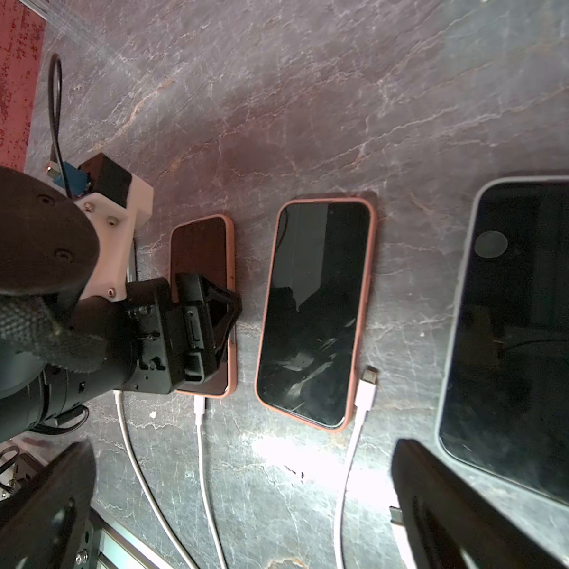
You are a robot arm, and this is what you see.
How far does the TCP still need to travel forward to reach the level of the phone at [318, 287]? 143 mm.
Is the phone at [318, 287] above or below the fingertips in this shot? Above.
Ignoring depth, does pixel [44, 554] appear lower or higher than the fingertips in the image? Lower.
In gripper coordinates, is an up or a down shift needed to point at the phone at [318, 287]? Down.
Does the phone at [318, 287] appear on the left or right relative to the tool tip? Right.
